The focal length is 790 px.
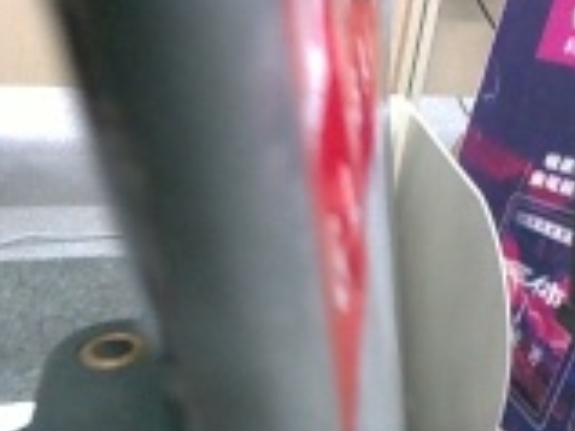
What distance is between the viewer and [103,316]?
4.716 feet

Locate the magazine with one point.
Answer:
(233, 175)

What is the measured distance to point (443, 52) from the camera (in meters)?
1.582

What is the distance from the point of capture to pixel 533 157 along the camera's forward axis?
23.6cm

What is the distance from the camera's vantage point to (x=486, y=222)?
193mm

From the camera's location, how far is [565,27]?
22.0cm

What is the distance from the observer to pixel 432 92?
1.635 meters

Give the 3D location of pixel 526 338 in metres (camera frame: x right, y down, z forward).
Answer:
(0.076, 0.039, 0.245)

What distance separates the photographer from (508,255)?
9.74 inches

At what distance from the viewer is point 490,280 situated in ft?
0.627

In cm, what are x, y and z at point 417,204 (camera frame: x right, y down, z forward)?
(3.9, -0.3, 22.8)
